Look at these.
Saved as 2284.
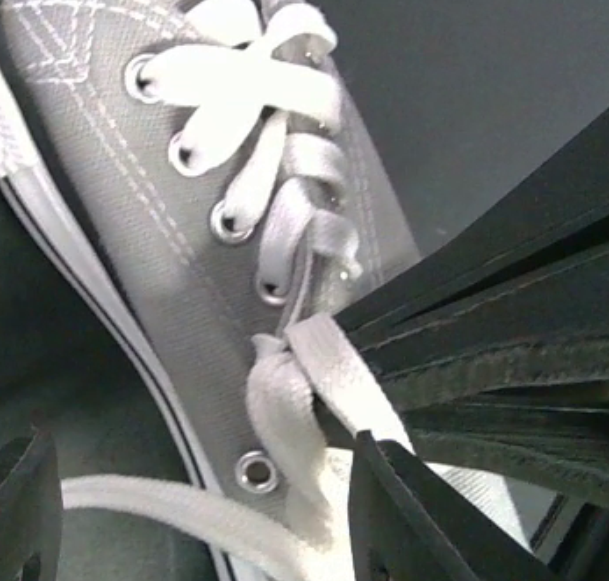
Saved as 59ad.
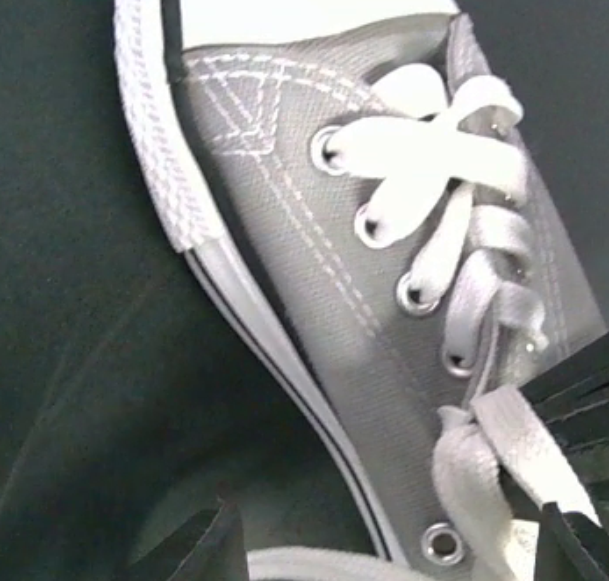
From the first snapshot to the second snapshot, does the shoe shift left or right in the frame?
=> right
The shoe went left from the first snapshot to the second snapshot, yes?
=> no
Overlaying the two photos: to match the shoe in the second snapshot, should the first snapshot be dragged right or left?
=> right
